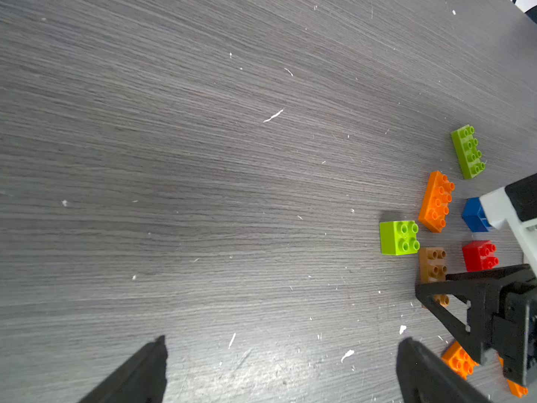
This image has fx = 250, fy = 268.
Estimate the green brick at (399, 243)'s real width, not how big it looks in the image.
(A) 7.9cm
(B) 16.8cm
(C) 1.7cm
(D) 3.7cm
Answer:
D
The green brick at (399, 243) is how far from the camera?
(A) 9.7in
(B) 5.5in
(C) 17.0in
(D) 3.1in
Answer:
A
